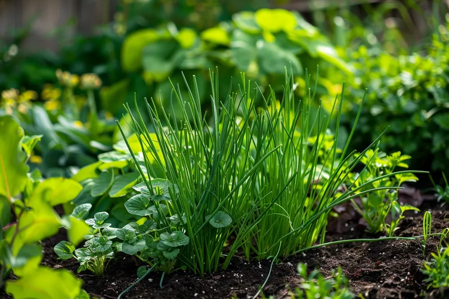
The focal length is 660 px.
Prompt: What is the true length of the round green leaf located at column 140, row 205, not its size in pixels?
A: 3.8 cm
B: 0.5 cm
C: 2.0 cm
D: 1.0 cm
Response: A

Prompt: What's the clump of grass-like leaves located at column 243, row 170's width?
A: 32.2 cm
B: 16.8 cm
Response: A

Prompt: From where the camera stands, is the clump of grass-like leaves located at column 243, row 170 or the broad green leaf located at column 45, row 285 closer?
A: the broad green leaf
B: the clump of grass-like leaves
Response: A

